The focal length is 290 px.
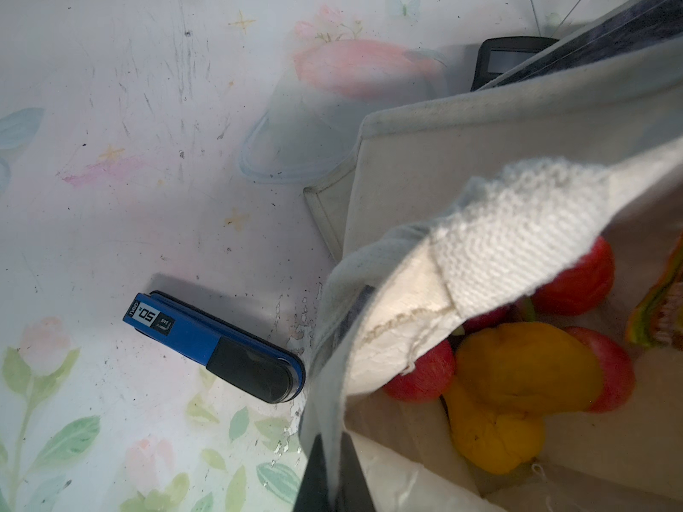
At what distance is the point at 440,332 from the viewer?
0.09 metres

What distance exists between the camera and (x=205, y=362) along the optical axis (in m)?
0.21

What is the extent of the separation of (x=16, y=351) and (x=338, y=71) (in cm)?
40.5

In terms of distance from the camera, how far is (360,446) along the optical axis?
10.7 centimetres

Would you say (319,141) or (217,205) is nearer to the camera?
(217,205)

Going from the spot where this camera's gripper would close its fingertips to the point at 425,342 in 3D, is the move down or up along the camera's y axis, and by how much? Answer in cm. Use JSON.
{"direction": "up", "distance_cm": 3.2}

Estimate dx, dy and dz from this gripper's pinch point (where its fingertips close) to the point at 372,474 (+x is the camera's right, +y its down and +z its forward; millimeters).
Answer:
(16, 19, 14)

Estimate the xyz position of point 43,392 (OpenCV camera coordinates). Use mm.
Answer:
(-255, 108, 227)

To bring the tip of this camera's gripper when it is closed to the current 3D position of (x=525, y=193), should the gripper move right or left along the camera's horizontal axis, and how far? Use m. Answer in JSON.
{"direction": "right", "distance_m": 0.041}

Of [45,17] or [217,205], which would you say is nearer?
[217,205]

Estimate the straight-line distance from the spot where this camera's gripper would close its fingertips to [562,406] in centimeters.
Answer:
16.2

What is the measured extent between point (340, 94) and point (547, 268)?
32.8cm

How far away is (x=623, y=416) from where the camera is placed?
0.596 feet

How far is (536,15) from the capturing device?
1.336ft

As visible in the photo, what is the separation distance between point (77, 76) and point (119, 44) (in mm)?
54

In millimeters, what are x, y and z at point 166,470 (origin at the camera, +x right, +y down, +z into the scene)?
(-149, 171, 225)

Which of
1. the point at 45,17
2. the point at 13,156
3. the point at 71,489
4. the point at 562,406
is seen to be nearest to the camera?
the point at 562,406

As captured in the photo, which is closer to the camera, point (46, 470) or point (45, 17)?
point (46, 470)

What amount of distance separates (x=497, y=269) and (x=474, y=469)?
0.20 metres

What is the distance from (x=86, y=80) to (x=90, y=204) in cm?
13.0

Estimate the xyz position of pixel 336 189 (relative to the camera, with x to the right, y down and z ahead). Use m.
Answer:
(-0.007, -0.064, 0.310)

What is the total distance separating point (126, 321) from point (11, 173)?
19.5 centimetres

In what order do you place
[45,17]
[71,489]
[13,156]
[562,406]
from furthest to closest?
1. [45,17]
2. [13,156]
3. [71,489]
4. [562,406]

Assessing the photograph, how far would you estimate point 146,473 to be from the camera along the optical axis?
8.77 inches

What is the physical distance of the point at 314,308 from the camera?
273mm

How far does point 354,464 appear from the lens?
0.07 meters

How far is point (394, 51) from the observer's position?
0.36 m
